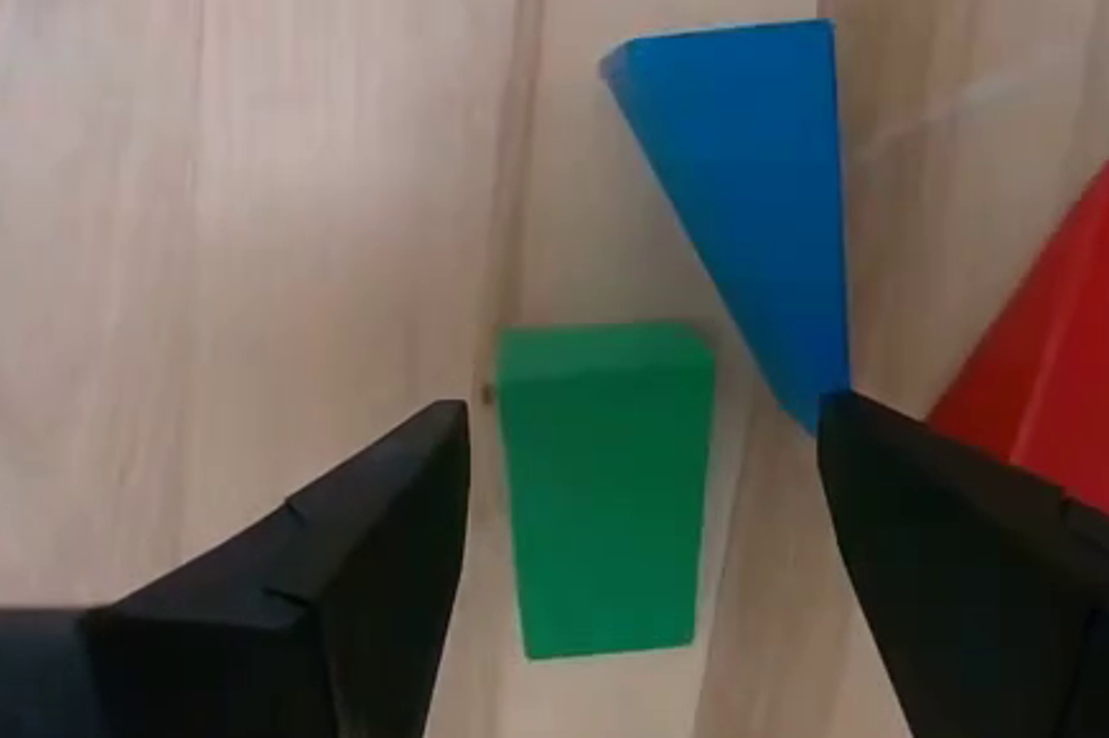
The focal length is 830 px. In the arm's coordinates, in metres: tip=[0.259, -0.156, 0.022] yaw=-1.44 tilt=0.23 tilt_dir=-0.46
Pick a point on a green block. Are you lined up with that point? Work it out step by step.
Green block: pixel (604, 487)
Spot straight below the gripper: (617, 420)
Offset right in the image ≈ -0.002 m
Offset up in the image ≈ -0.011 m
Image right, in the arm's axes = (cos(yaw), sin(yaw)) = (cos(-1.44), sin(-1.44)) = (0.130, -0.991)
Image up, in the arm's axes = (-sin(yaw), cos(yaw)) = (0.991, 0.130)
Move = offset right * image right + offset up * image up = -0.002 * (0.130, -0.991) + (-0.011) * (0.991, 0.130) = (-0.011, 0.001) m
New position = tip + move = (0.259, -0.156) + (-0.011, 0.001) = (0.248, -0.155) m
Length of the move = sqrt((-0.011)^2 + 0.001^2) = 0.011 m
Lined up (within 0.02 m)? 0.011 < 0.02, so yes
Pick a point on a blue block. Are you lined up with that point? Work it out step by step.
Blue block: pixel (749, 192)
Spot straight below the gripper: (617, 420)
Offset right in the image ≈ 0.012 m
Offset up in the image ≈ 0.034 m
Image right, in the arm's axes = (cos(yaw), sin(yaw)) = (cos(-1.44), sin(-1.44)) = (0.130, -0.991)
Image up, in the arm's axes = (-sin(yaw), cos(yaw)) = (0.991, 0.130)
Move = offset right * image right + offset up * image up = 0.012 * (0.130, -0.991) + 0.034 * (0.991, 0.130) = (0.035, -0.007) m
New position = tip + move = (0.259, -0.156) + (0.035, -0.007) = (0.294, -0.163) m
Length of the move = sqrt(0.035^2 + (-0.007)^2) = 0.036 m
Lined up (within 0.02 m)? 0.036 >= 0.02, so no
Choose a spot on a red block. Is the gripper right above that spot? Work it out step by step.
Red block: pixel (1095, 344)
Spot straight below the gripper: (617, 420)
Offset right in the image ≈ 0.076 m
Offset up in the image ≈ 0.009 m
Image right, in the arm's axes = (cos(yaw), sin(yaw)) = (cos(-1.44), sin(-1.44)) = (0.130, -0.991)
Image up, in the arm's axes = (-sin(yaw), cos(yaw)) = (0.991, 0.130)
Move = offset right * image right + offset up * image up = 0.076 * (0.130, -0.991) + 0.009 * (0.991, 0.130) = (0.019, -0.074) m
New position = tip + move = (0.259, -0.156) + (0.019, -0.074) = (0.278, -0.230) m
Length of the move = sqrt(0.019^2 + (-0.074)^2) = 0.076 m
Lined up (within 0.02 m)? 0.076 >= 0.02, so no
